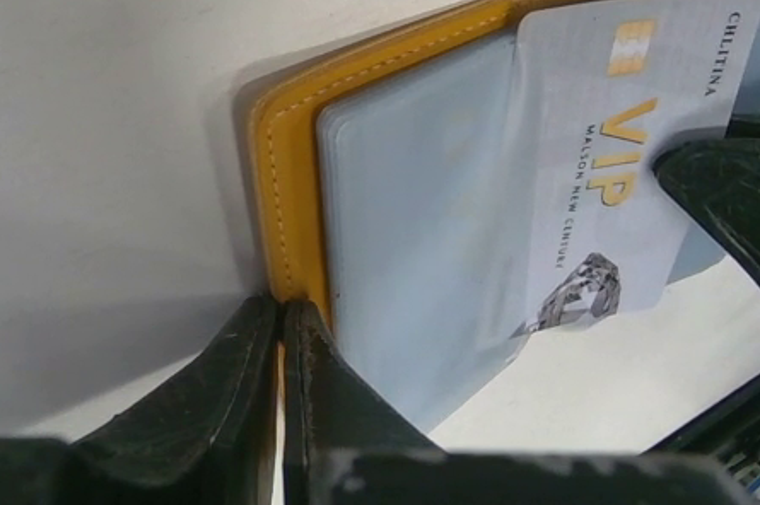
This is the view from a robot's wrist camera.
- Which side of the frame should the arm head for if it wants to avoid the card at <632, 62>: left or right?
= left
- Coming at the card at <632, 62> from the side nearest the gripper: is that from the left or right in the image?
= left
